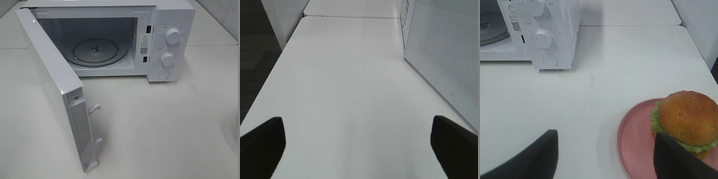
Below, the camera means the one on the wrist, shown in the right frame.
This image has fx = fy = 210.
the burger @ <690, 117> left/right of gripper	Right
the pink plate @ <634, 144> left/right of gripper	Right
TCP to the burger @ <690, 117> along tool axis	16.3 centimetres
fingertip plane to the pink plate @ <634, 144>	20.1 centimetres
